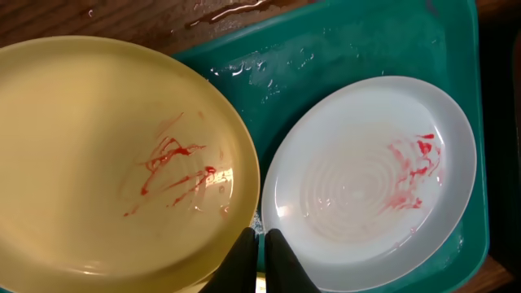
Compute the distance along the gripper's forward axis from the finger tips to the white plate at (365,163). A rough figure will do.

12cm

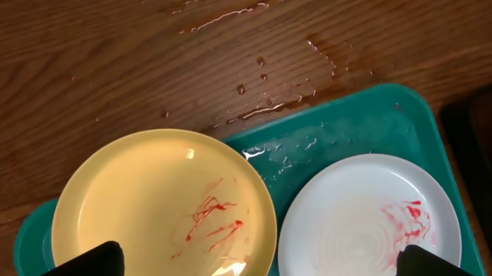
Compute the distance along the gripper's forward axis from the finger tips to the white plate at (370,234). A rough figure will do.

16cm

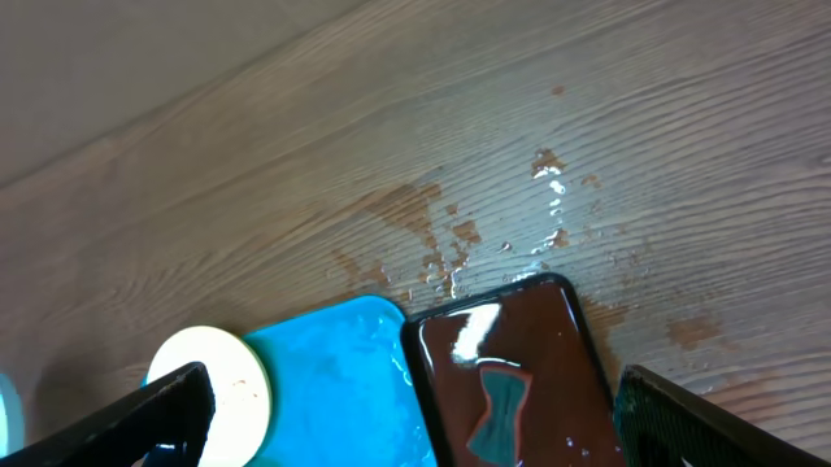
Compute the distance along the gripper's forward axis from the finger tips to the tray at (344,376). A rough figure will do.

32cm

